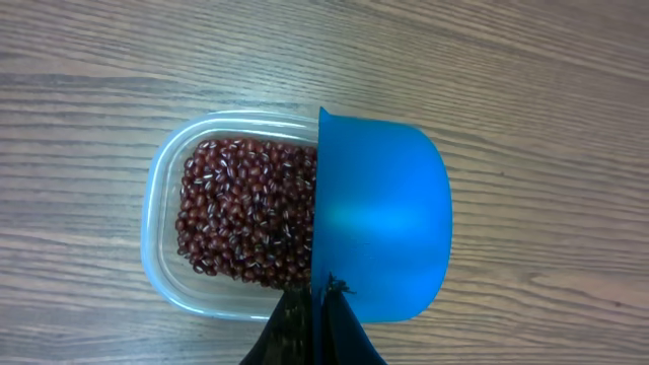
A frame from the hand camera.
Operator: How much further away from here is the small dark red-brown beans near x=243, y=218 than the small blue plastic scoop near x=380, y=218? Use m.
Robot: by 0.088 m
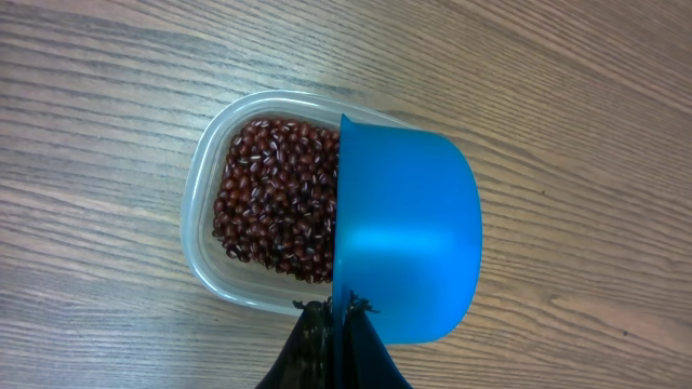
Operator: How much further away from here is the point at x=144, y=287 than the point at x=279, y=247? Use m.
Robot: by 0.035 m
